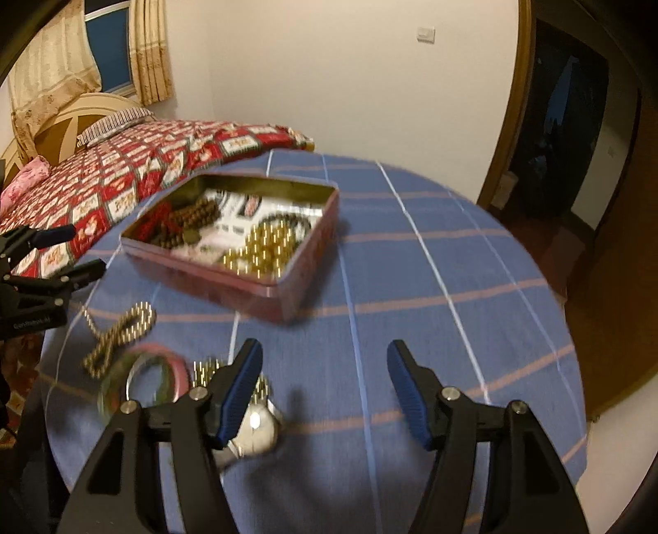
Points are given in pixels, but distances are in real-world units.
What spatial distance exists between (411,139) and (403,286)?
1.25 m

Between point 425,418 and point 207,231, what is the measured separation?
282 mm

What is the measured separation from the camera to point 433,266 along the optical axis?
23.6 cm

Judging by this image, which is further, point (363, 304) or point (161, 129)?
point (161, 129)

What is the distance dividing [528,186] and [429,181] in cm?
250.9

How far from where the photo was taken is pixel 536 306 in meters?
0.19

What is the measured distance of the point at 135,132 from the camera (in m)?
0.92

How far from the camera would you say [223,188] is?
30.1cm

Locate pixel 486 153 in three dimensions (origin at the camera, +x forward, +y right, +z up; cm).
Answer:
(91.1, 79.5, 61.5)

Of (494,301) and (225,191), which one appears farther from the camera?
(225,191)

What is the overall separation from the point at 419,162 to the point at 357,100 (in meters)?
0.51

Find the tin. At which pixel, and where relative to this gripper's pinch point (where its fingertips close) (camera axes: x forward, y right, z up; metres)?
(230, 279), offset (0.039, -0.065, 0.037)

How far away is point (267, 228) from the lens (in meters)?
0.24

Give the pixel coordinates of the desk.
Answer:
[432, 263]

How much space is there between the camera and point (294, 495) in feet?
0.35

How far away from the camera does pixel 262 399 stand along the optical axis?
5.67 inches

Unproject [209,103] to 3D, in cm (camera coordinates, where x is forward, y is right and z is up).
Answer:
(186.3, -112.0, 175.5)

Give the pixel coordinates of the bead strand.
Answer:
(119, 335)

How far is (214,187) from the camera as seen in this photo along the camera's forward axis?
0.30 metres

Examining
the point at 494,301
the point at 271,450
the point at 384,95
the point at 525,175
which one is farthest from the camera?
the point at 525,175

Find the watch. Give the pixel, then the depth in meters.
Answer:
(257, 427), 0.127 meters
